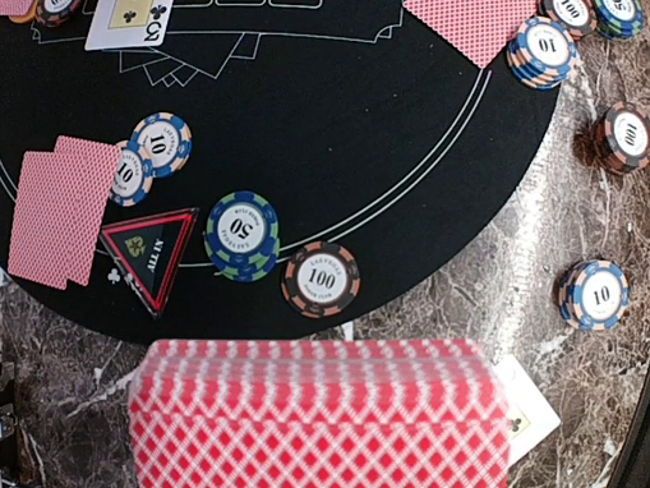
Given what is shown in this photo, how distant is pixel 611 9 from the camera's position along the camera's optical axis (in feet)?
0.708

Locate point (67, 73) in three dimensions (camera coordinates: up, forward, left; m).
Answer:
(0.121, 0.254, 0.178)

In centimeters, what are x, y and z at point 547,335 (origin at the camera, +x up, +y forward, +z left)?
(-5.3, 23.4, -13.3)

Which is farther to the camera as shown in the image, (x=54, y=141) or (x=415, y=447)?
(x=54, y=141)

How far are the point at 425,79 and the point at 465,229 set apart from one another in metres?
0.089

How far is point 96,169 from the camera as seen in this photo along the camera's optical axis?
24.1cm

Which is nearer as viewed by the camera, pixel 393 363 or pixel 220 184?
pixel 393 363

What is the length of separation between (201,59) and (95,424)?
250 mm

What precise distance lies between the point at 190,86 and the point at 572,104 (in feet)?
0.773

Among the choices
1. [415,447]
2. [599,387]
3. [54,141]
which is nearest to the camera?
[415,447]

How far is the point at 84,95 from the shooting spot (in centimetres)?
25.2

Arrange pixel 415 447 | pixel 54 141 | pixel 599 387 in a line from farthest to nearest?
pixel 54 141 > pixel 599 387 > pixel 415 447

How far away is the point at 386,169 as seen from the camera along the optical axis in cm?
23.9

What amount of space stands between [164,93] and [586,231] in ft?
0.889

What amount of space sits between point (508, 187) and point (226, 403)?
219mm

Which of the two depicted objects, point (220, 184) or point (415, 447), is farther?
point (220, 184)

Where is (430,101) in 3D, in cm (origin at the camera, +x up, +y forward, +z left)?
(8.2, 23.8, -6.1)

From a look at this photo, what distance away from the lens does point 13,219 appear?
255 mm

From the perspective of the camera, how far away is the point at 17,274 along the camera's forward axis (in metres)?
0.252

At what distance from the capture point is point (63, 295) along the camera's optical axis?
0.251 meters

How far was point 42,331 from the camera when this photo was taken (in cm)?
25.4

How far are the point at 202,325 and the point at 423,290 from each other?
0.128 meters

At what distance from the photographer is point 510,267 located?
0.236 metres
